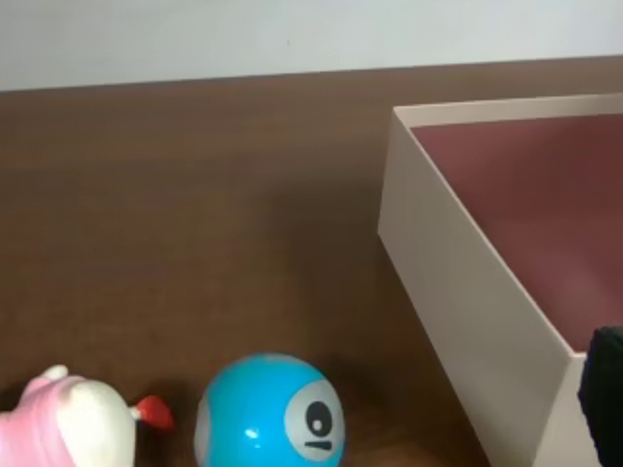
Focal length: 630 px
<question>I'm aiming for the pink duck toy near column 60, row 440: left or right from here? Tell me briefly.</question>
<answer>Left, no doubt.</answer>
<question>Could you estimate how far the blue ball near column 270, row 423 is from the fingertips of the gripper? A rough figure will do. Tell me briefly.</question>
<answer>My estimate: 15 cm.</answer>
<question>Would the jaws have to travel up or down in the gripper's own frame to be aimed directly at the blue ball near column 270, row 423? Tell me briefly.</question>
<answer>Move down.</answer>
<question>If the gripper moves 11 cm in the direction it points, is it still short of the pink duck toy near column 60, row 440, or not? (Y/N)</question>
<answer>N.</answer>
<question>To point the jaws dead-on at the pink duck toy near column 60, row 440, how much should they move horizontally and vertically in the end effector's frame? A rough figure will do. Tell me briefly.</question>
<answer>Move 8 cm to the left and 13 cm down.</answer>
